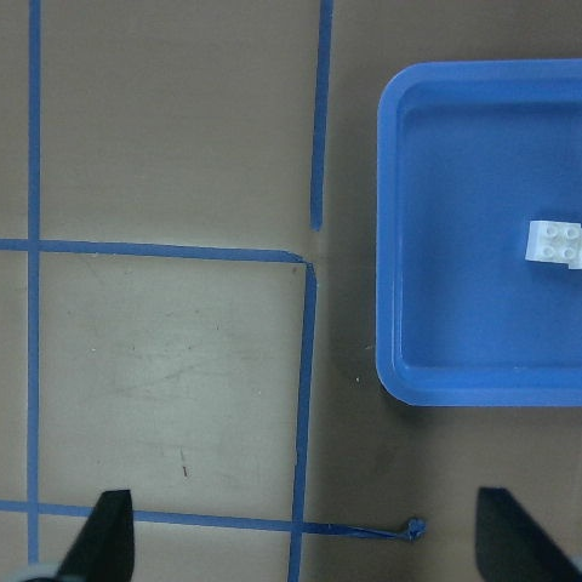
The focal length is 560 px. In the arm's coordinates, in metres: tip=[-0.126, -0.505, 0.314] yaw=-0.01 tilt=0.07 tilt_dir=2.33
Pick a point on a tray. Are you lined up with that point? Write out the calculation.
Tray: at (478, 340)
Going straight down, the gripper lands at: (299, 335)
Error right in the picture ≈ 0.150 m
Error up in the picture ≈ -0.005 m
Picture right, in the arm's axes = (cos(yaw), sin(yaw)) = (cos(-0.01), sin(-0.01)) = (1.000, -0.010)
Picture up, in the arm's axes = (-sin(yaw), cos(yaw)) = (0.010, 1.000)
Move = error right * picture right + error up * picture up = 0.150 * (1.000, -0.010) + (-0.005) * (0.010, 1.000) = (0.150, -0.007) m
Target = tip + move = (-0.126, -0.505) + (0.150, -0.007) = (0.024, -0.512) m
Distance to move = sqrt(0.150^2 + (-0.007)^2) = 0.150 m
Lined up (within 0.02 m)? 0.150 >= 0.02, so no
